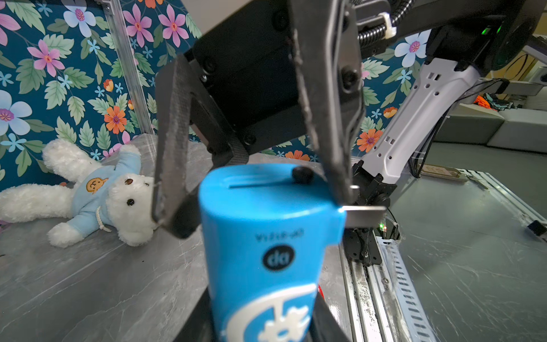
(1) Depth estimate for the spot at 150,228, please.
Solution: 38.2 centimeters.
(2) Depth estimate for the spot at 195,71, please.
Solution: 10.4 centimeters.
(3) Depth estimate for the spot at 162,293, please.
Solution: 33.4 centimeters.
